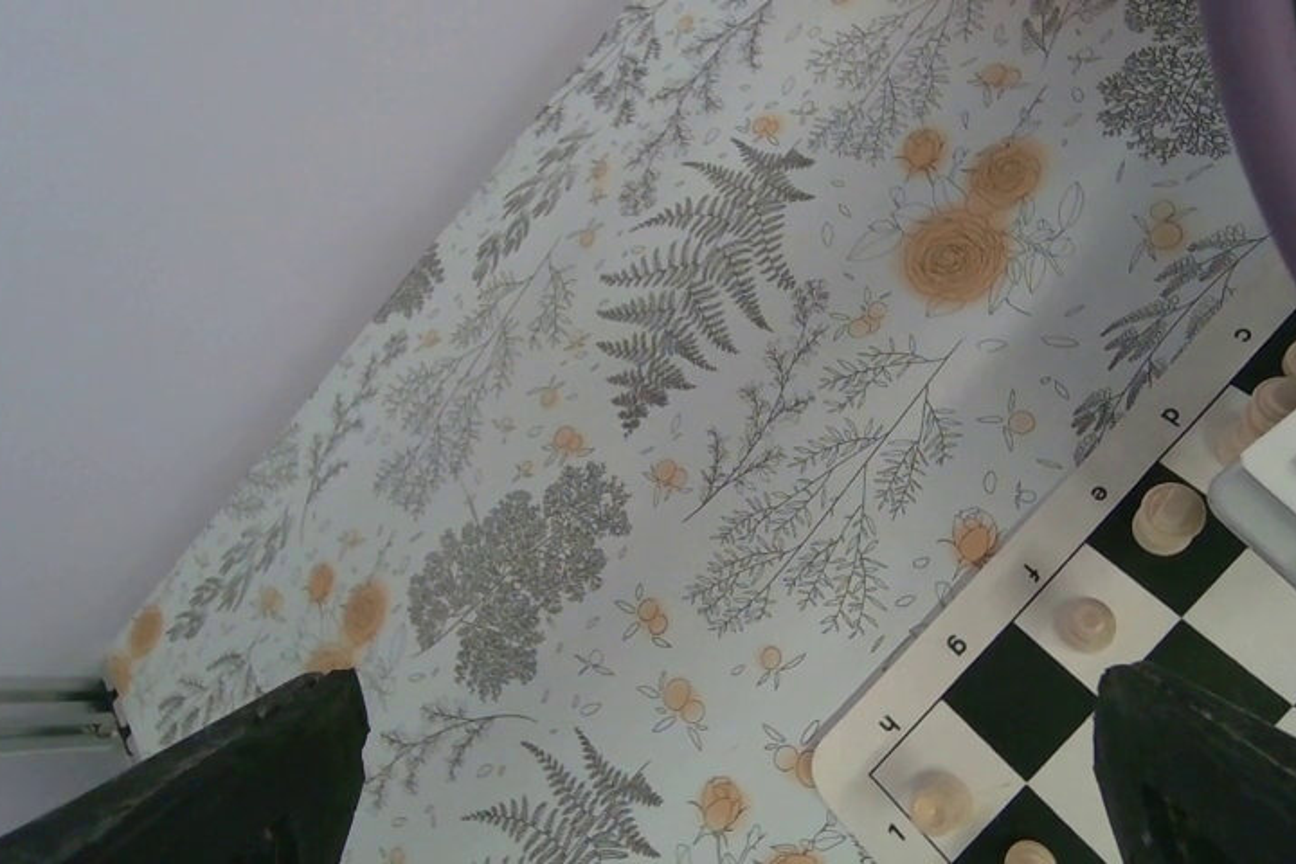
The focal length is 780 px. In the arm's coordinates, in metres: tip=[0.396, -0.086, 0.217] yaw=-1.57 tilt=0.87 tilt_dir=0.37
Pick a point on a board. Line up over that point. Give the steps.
Board: pixel (974, 710)
Spot straight below the gripper: (960, 715)
Offset right in the picture ≈ 0.005 m
Offset up in the picture ≈ 0.001 m
Picture right, in the arm's axes = (cos(yaw), sin(yaw)) = (cos(-1.57), sin(-1.57)) = (0.001, -1.000)
Picture up, in the arm's axes = (-sin(yaw), cos(yaw)) = (1.000, 0.001)
Move = offset right · picture right + offset up · picture up = 0.005 · (0.001, -1.000) + 0.001 · (1.000, 0.001) = (0.001, -0.005) m
Target = tip + move = (0.396, -0.086) + (0.001, -0.005) = (0.397, -0.091) m
Length of the move = √(0.001² + (-0.005)²) = 0.005 m
Lined up to begin with (within 0.02 m)? 0.005 < 0.02, so yes
